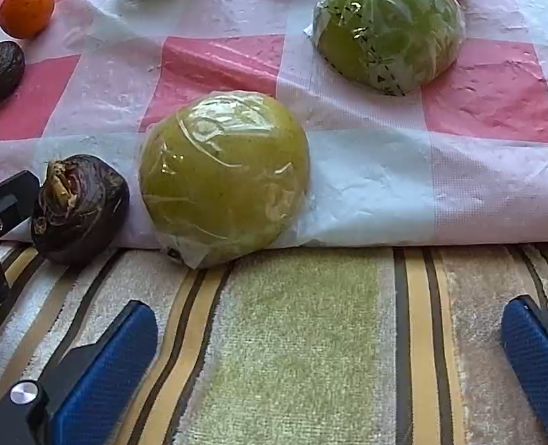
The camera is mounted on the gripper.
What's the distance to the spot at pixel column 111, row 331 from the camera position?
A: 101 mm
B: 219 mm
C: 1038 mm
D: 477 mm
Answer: A
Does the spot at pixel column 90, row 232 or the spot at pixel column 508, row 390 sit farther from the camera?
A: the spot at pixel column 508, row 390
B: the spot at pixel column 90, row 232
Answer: B
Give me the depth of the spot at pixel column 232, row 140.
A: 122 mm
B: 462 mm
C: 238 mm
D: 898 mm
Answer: A
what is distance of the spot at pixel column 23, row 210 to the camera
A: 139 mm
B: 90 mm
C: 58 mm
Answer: A
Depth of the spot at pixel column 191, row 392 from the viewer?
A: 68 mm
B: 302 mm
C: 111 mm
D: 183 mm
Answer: C
